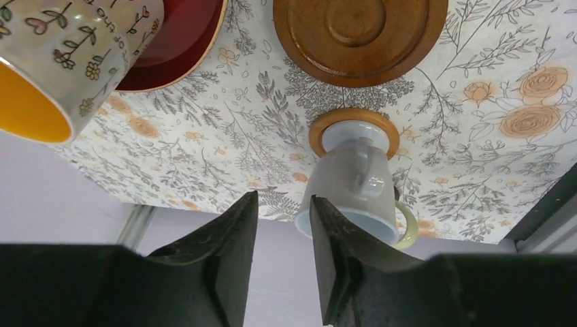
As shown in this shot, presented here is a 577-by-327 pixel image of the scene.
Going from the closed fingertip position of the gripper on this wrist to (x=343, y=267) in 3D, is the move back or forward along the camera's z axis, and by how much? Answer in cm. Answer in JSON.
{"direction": "back", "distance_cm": 7.6}

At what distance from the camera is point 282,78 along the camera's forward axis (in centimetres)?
25.6

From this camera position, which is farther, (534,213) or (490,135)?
(534,213)

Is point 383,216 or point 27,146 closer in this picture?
point 383,216

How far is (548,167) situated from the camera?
0.902 ft

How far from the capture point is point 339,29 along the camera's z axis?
20.1 cm

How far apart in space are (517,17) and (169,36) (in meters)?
0.246

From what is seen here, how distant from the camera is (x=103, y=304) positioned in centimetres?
3.3

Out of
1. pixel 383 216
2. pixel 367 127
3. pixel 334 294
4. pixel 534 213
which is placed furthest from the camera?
pixel 534 213

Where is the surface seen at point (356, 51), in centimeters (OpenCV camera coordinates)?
(4.8, -8.3, 21.0)

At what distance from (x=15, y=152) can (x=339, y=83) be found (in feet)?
1.663

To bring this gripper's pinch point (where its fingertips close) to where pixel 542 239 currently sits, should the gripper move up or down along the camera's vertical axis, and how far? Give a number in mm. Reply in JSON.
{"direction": "down", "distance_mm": 80}

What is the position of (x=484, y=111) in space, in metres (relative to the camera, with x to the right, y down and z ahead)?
(0.160, -0.045, 0.238)

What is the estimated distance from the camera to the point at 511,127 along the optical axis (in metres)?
0.246

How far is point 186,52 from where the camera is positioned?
24.4cm

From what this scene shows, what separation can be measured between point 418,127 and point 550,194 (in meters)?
0.191

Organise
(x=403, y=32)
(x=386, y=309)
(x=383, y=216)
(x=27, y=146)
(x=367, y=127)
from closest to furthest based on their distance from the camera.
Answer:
(x=386, y=309) → (x=403, y=32) → (x=383, y=216) → (x=367, y=127) → (x=27, y=146)

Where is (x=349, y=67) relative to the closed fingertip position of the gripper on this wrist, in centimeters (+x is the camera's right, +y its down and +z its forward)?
(4.7, -9.4, 7.2)

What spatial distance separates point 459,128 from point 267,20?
189 millimetres

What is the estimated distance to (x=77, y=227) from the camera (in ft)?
1.763

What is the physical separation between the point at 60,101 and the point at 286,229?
465mm

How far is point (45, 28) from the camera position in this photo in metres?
0.137

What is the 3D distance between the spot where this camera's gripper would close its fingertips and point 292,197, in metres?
0.292

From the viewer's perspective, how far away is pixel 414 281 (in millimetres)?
41

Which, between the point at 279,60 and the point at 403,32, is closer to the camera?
the point at 403,32

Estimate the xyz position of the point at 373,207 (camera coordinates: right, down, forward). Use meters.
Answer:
(0.061, 0.030, 0.213)

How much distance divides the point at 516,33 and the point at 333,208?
0.575 ft
